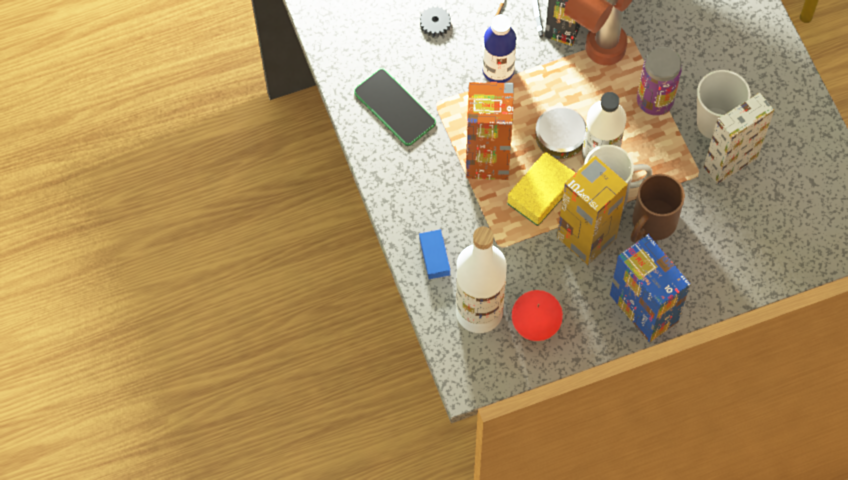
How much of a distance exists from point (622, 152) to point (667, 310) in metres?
0.28

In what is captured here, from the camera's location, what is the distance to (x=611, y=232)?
306.3 cm

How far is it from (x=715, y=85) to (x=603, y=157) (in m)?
0.23

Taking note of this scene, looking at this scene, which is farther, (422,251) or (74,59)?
(74,59)

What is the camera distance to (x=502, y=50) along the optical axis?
3.13 meters

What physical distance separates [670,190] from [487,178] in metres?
0.30

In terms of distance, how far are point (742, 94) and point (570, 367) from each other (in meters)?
0.54

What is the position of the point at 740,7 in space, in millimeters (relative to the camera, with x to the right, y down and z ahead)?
(548, -403, 3295)

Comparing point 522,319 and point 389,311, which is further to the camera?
point 389,311

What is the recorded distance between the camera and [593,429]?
9.221ft

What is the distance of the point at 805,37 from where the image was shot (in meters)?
4.21

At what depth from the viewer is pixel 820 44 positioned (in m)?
4.21

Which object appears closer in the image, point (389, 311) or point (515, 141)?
point (515, 141)

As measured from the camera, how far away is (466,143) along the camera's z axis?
3044 mm

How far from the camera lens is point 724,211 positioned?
10.299ft

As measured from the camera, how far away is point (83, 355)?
3.92 m

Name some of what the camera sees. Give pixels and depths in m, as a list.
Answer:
- bottle (499,51): 3.134 m

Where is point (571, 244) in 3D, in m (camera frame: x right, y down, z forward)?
(0.239, 0.007, 3.089)
